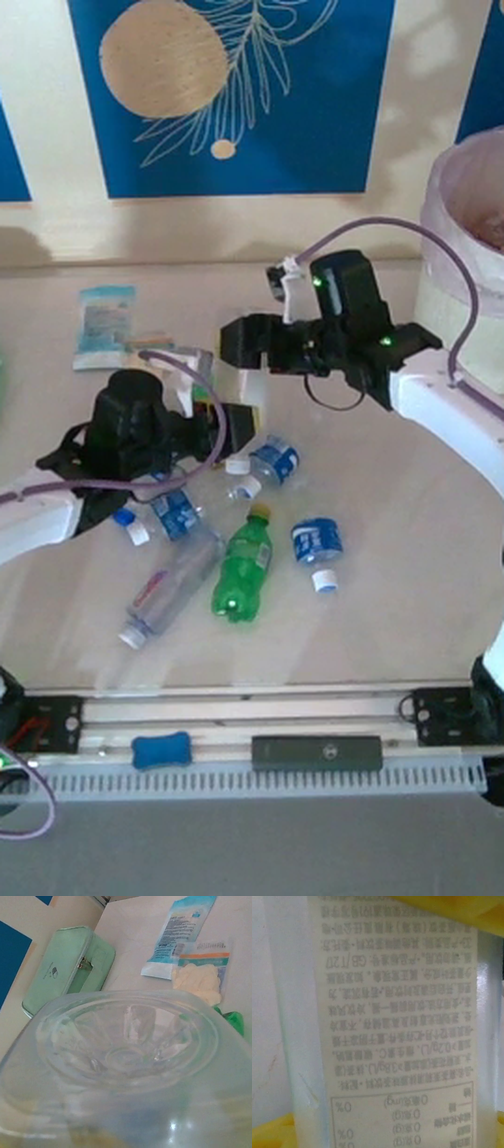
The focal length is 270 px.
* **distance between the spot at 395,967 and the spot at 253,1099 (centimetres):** 23.4
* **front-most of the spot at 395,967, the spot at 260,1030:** spot at 395,967
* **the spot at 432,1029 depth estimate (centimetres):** 5.8
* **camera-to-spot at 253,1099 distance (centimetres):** 24.5
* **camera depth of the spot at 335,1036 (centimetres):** 5.6
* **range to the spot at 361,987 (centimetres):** 5.5
